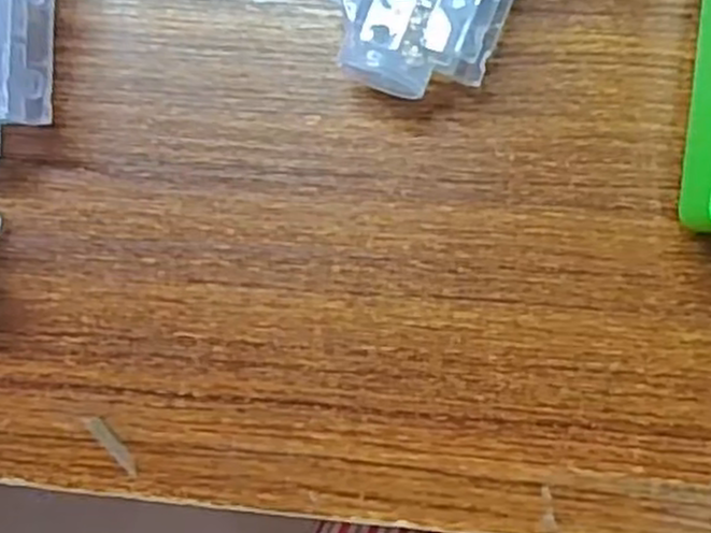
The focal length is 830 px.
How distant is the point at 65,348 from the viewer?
23.5cm

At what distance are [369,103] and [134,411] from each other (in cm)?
10.8

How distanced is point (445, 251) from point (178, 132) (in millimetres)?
83

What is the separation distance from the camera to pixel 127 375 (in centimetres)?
23.5

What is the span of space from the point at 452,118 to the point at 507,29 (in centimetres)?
2.9

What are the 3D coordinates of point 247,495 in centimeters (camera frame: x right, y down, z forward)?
(-3.0, 6.3, 23.2)

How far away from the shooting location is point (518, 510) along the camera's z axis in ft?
0.73

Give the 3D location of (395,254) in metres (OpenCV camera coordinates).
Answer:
(0.011, -0.004, 0.227)

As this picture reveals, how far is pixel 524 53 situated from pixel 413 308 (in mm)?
76

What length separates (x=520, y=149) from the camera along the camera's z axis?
22.3 cm

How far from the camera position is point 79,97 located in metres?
0.23

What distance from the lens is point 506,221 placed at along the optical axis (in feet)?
0.73

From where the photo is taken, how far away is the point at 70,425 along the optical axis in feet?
0.78

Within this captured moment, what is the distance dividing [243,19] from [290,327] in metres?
0.09

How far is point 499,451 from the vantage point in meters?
0.23

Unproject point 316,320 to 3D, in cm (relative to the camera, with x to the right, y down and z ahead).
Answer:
(-1.1, 1.5, 23.0)

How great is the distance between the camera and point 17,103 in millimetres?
229

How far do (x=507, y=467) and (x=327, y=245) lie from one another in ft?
0.25
